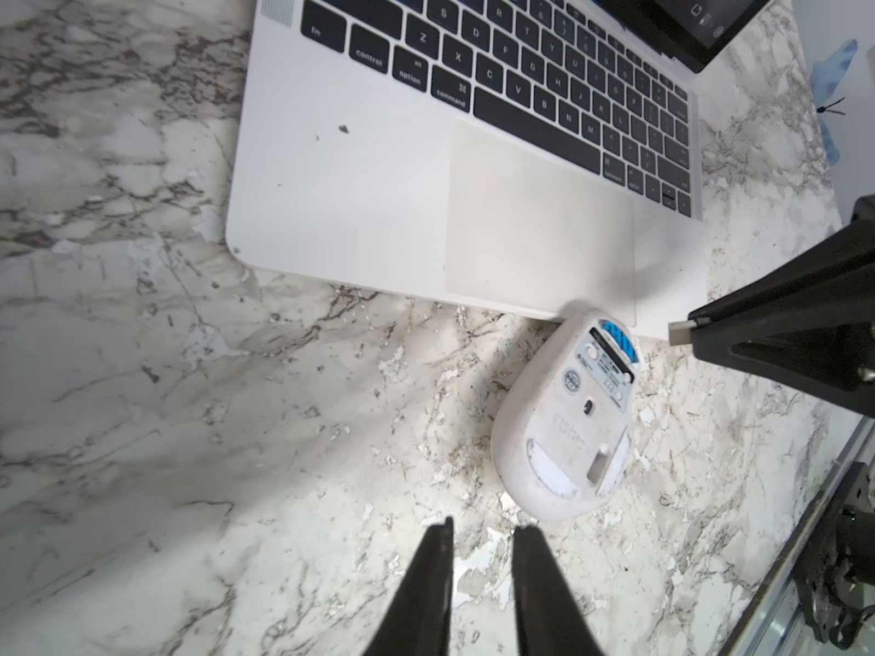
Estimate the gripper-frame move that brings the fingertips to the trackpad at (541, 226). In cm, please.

The gripper should go 3 cm right, 4 cm up and 15 cm forward.

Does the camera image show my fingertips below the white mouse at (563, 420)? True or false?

True.

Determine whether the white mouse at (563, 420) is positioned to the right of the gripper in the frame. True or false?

true

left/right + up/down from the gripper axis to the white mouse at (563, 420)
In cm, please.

Shift 4 cm right and 2 cm down.

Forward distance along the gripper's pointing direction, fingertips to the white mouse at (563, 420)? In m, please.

I'd say 0.07 m.

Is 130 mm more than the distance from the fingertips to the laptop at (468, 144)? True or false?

false

